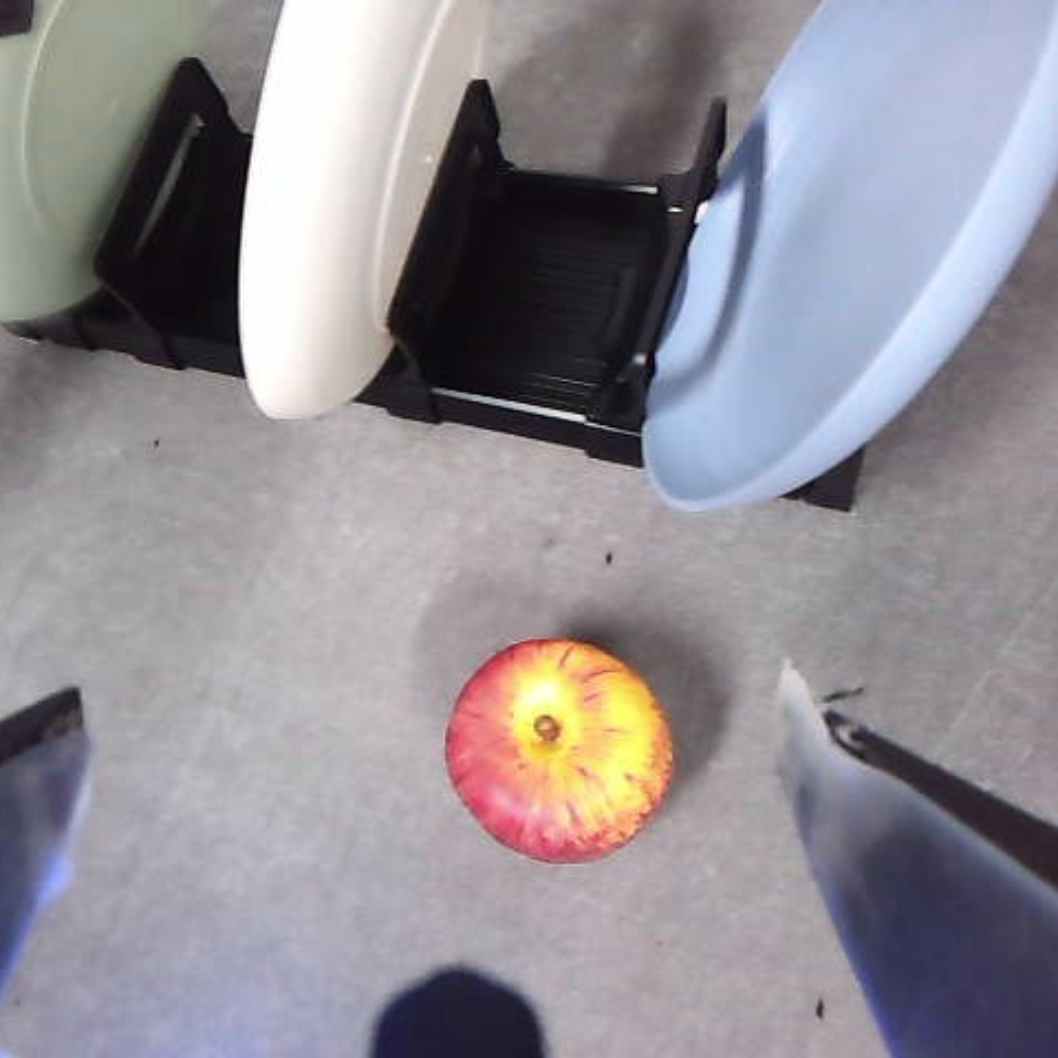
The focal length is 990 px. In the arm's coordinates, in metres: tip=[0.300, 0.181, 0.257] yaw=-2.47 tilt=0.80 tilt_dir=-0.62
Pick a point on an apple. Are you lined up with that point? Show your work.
Apple: pixel (558, 748)
Going straight down, the gripper lands at: (621, 851)
Gap right in the picture ≈ -0.011 m
Gap up in the picture ≈ 0.026 m
Picture right, in the arm's axes = (cos(yaw), sin(yaw)) = (cos(-2.47), sin(-2.47)) = (-0.783, -0.622)
Picture up, in the arm's axes = (-sin(yaw), cos(yaw)) = (0.622, -0.783)
Move = gap right × picture right + gap up × picture up = -0.011 × (-0.783, -0.622) + 0.026 × (0.622, -0.783) = (0.025, -0.014) m
Target = tip + move = (0.300, 0.181) + (0.025, -0.014) = (0.325, 0.167) m
Length of the move = √(0.025² + (-0.014)²) = 0.029 m
Lined up (within 0.02 m)? 0.029 ≥ 0.02, so no
